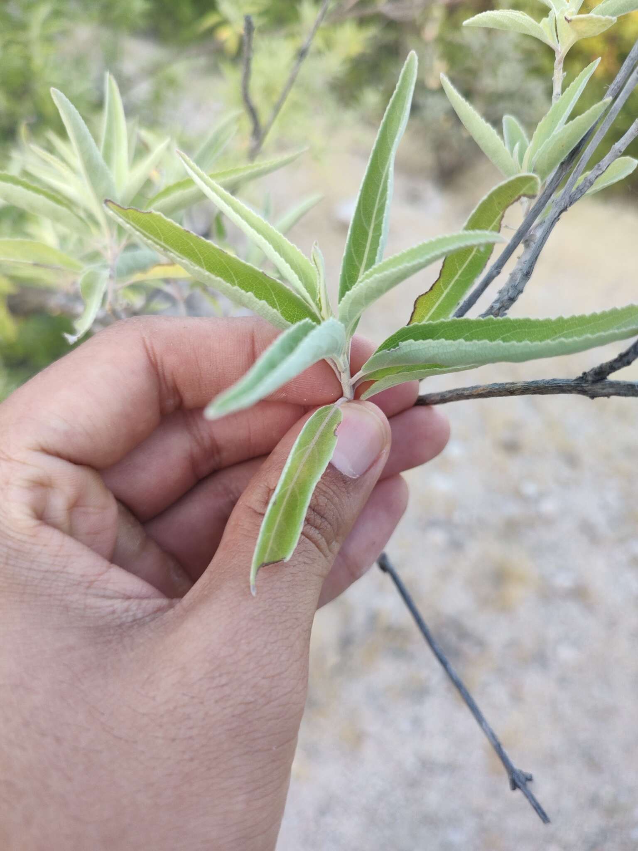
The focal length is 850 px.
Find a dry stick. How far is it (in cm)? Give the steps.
Location: (469, 700)
Edges: (382, 552), (545, 823)
Apparent size = √((545 − 382)² + (823 − 552)²) = 316 px
True size ≈ 9.1 cm
Depth = focal length × true size ÷ apparent size = 850 × 9.1 ÷ 316 = 24.5 cm
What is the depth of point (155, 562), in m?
0.289
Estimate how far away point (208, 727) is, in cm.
21.2
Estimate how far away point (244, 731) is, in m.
0.215
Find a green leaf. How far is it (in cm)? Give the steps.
Location: (378, 185)
Edges: (340, 299), (413, 53)
Apparent size = √((413 − 340)² + (299 − 53)²) = 257 px
True size ≈ 6.1 cm
Depth = focal length × true size ÷ apparent size = 850 × 6.1 ÷ 257 = 20.2 cm
